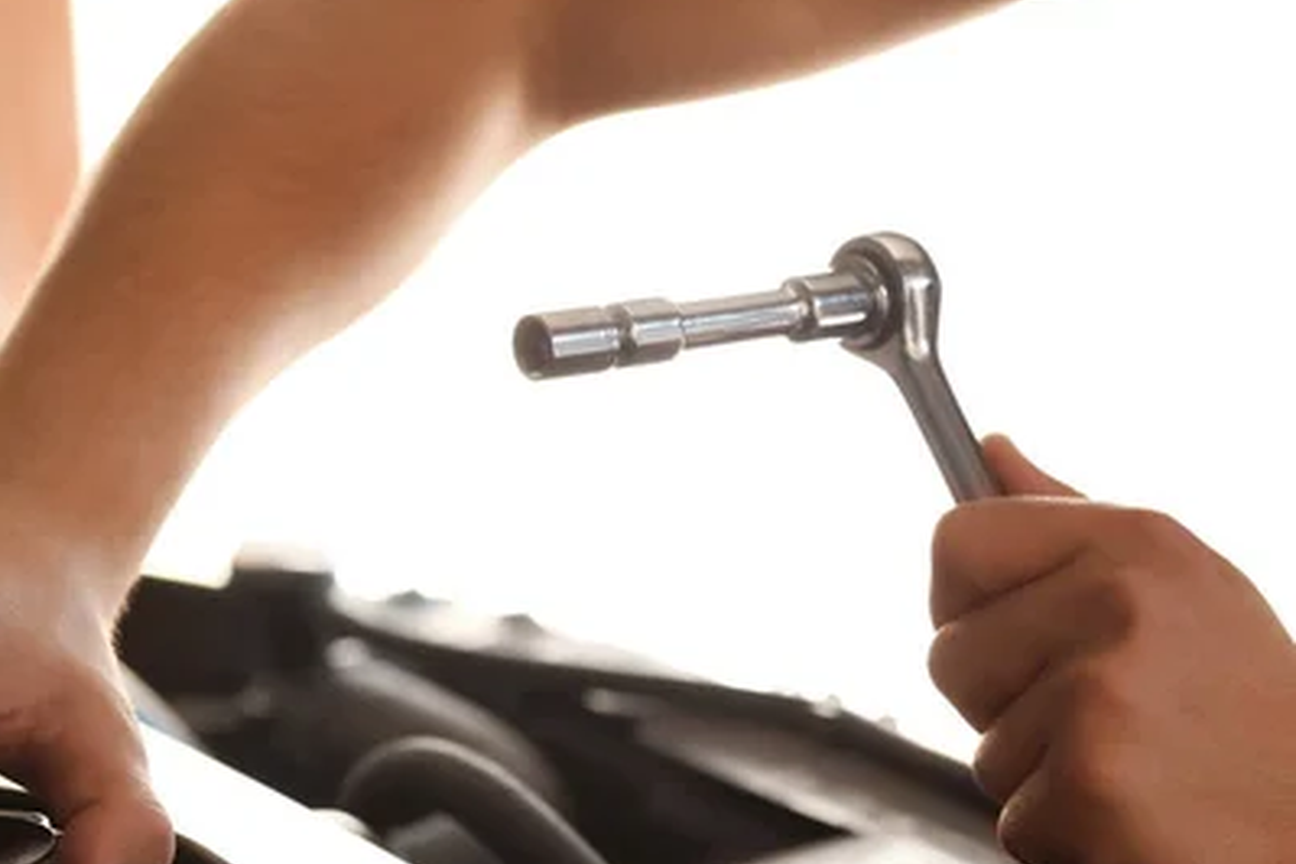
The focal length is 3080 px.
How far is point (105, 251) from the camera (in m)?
1.080
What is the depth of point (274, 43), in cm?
113.9
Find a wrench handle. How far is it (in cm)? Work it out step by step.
Location: (943, 427)
Edge pixels: (904, 358), (985, 498)
Apparent size = √((985 − 904)² + (498 − 358)²) = 162 px
True size ≈ 5.2 cm
Depth = focal length × true size ÷ apparent size = 3080 × 5.2 ÷ 162 = 98.9 cm
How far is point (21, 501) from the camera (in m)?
0.989
